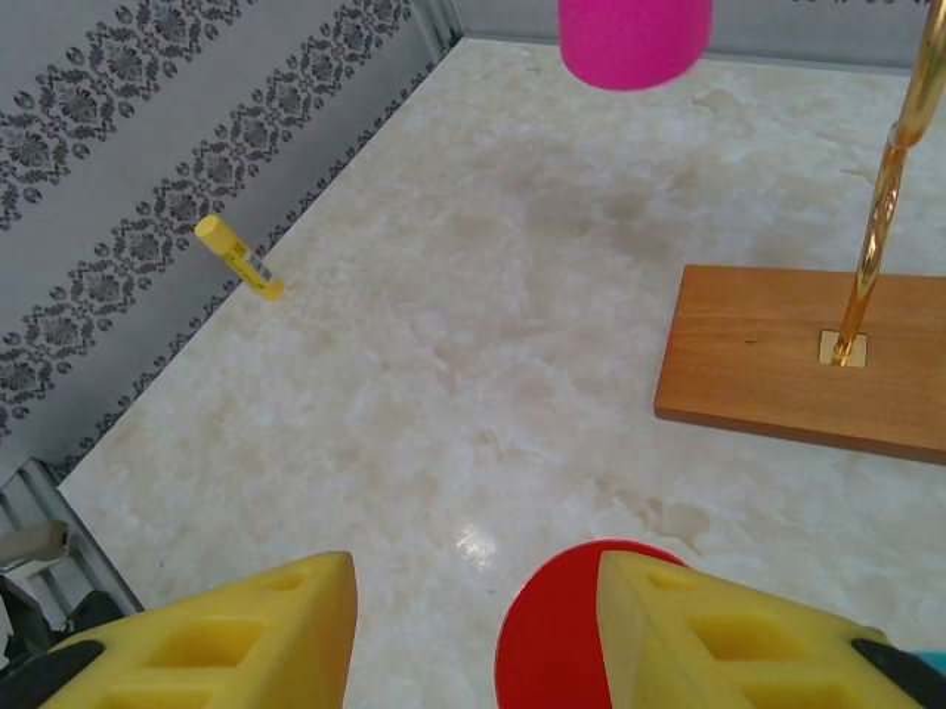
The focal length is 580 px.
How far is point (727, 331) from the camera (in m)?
0.394
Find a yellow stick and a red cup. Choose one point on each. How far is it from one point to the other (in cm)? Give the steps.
Yellow stick: at (237, 254), depth ≈ 55.9 cm
Red cup: at (559, 643), depth ≈ 20.5 cm
Offset across the image ≈ 32.8 cm
Depth offset = 55.9 - 20.5 = 35.4 cm
Distance = √(offset across the image² + depth offset²) = √(32.8² + 35.4²) = 48.3 cm
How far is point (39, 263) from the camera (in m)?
0.556
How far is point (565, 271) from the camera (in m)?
0.496
